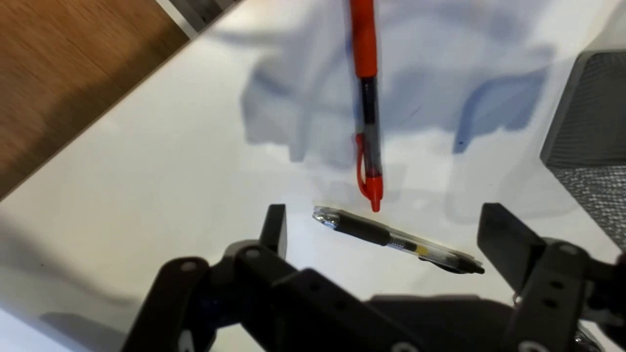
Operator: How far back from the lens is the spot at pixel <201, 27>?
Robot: 0.464m.
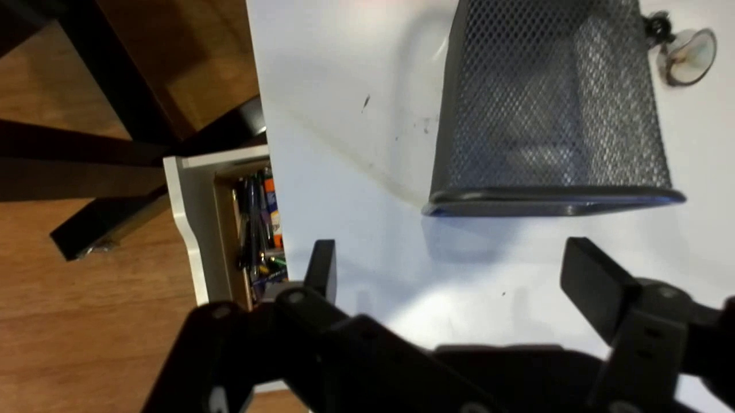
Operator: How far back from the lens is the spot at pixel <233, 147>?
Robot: 0.895m.
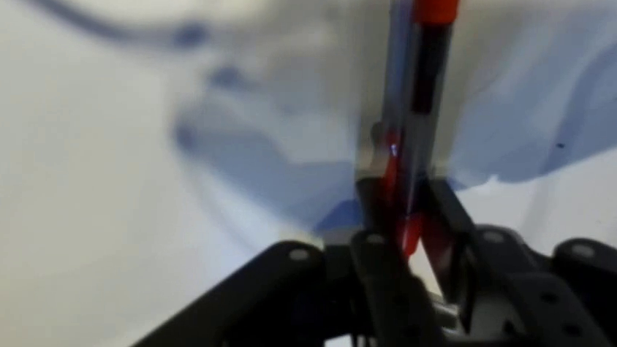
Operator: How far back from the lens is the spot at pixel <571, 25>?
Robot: 0.154m.
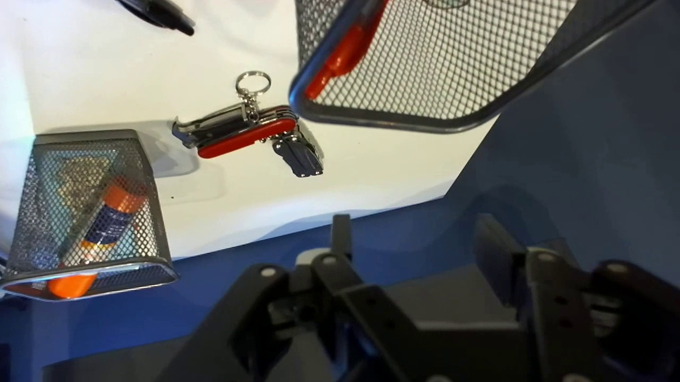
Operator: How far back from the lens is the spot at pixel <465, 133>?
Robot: 0.463m.
